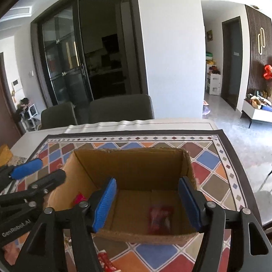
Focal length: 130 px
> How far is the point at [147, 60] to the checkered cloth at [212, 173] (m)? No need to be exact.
1.16 metres or so.
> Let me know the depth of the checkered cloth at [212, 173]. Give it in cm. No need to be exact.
About 32 centimetres.
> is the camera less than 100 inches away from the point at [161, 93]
yes
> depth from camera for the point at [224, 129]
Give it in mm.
Maybe 1669 millimetres.
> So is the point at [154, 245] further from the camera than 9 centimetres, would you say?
yes
